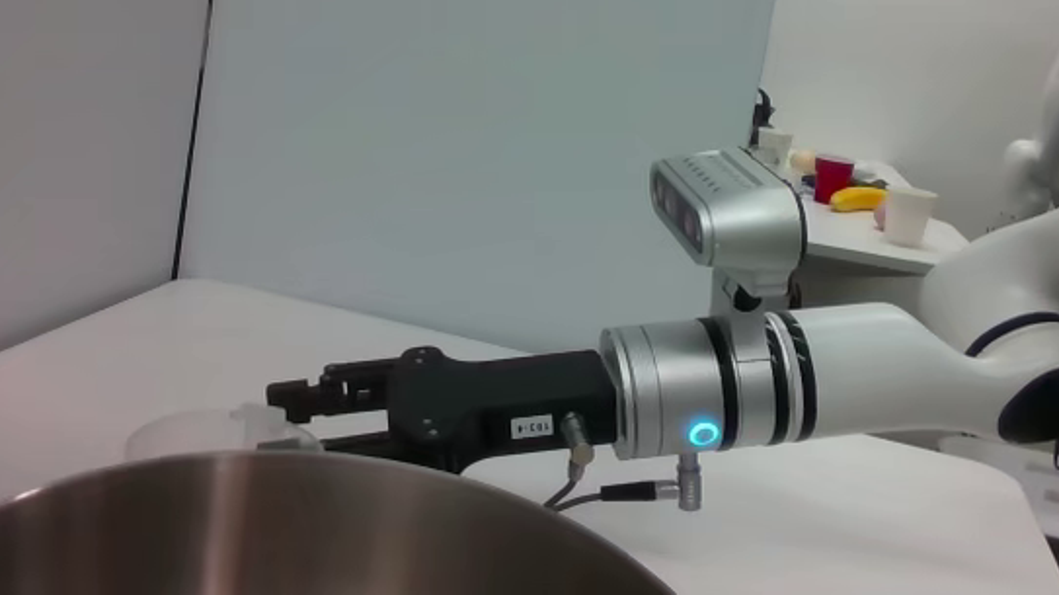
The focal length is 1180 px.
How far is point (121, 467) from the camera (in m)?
0.378
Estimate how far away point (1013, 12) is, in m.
2.471
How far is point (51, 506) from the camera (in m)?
0.356
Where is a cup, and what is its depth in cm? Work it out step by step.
Position in the image: (909, 205)
Opposite edges: (902, 245), (913, 190)
Apparent size = sqrt((913 - 902)^2 + (245 - 190)^2) = 56 px
Actual size: about 8.7 cm
Distance = focal length * actual size / apparent size = 1180 * 8.7 / 56 = 183.3 cm
